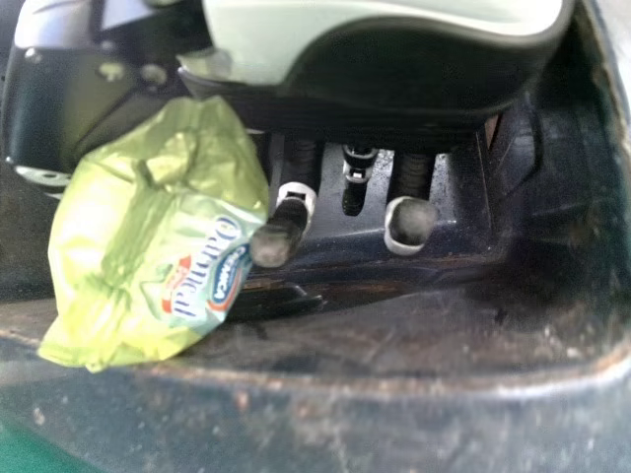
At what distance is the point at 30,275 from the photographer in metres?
0.211

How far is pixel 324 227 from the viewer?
0.381m

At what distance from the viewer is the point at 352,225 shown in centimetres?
36.4

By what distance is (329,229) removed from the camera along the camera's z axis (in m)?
0.378
